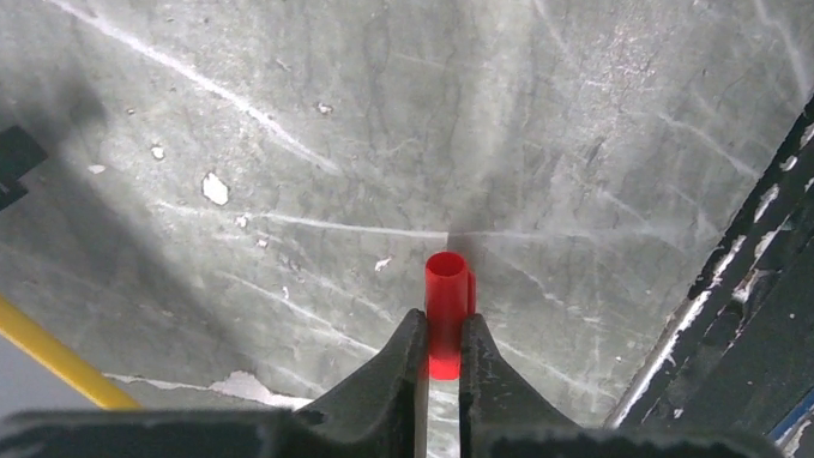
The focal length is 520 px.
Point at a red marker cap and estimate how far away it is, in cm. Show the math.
Position in the image: (450, 281)
Edge pixels: (427, 315), (470, 315)
Size in the image = 470 - 427 = 43 px
Real size ≈ 1.1 cm
Distance = focal length · real size / size in the image = 520 · 1.1 / 43 = 13.3 cm
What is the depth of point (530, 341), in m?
0.164
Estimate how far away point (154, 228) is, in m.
0.139
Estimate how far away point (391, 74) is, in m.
0.113
